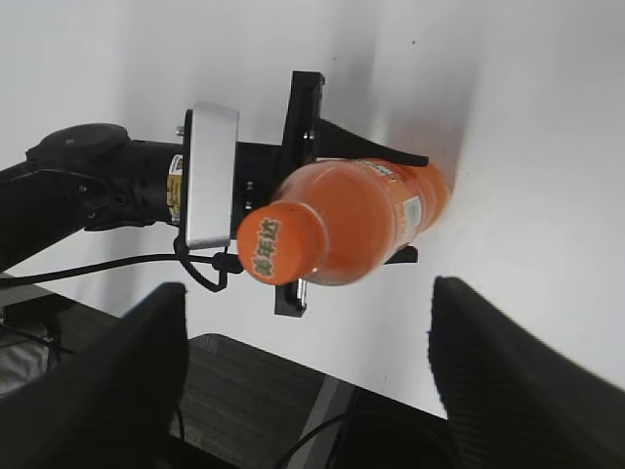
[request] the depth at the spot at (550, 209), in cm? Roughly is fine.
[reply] ~34 cm
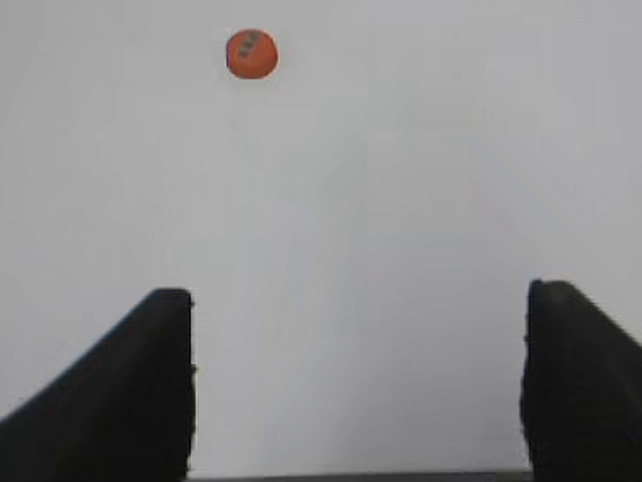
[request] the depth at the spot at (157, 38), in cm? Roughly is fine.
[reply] ~45 cm
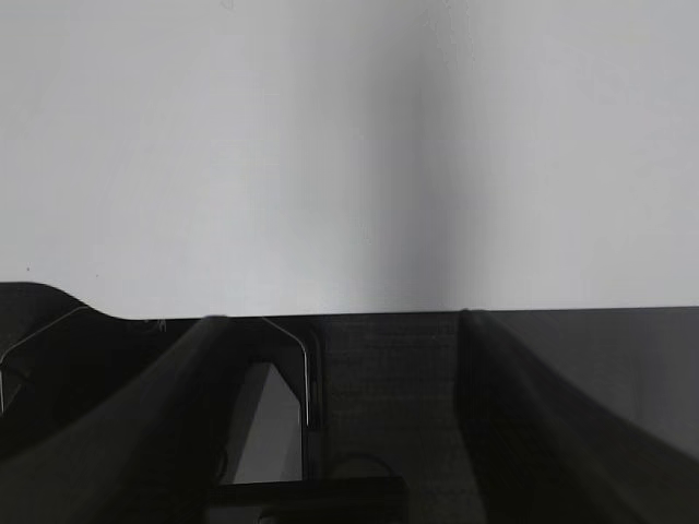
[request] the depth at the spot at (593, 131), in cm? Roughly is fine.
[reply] ~31 cm
